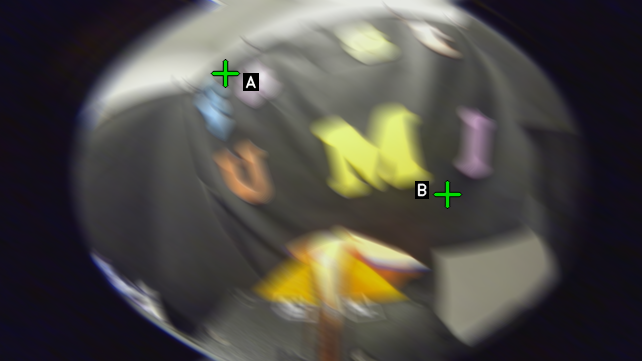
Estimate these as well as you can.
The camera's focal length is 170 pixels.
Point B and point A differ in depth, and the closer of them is point B.
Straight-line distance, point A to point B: 1.346 metres.
